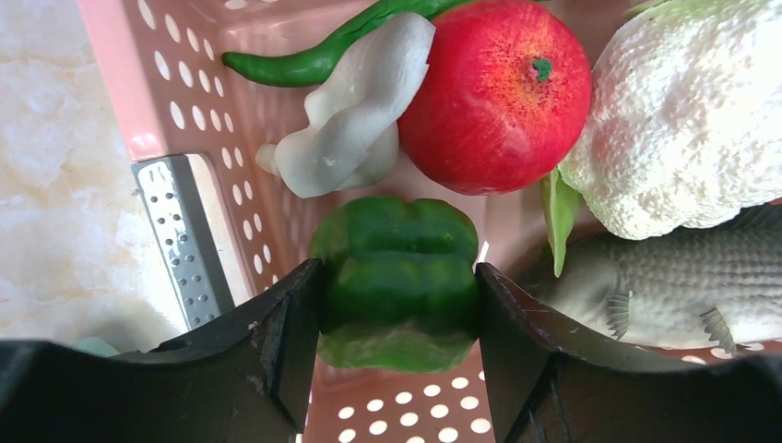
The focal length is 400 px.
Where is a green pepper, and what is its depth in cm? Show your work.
Position in the image: (395, 248)
Endpoints: (395, 197), (395, 369)
Apparent span = 369 − 197 = 172 px
Actual span ≈ 5.7 cm
Depth = focal length × actual span ÷ apparent span = 400 × 5.7 ÷ 172 = 13.3 cm
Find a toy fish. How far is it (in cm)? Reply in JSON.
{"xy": [680, 290], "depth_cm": 17.2}
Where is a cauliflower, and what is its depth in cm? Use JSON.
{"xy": [671, 161], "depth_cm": 14.4}
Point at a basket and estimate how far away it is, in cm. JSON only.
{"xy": [199, 117], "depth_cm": 13.9}
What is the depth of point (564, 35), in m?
0.134
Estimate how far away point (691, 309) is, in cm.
16.9
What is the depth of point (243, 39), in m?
0.186
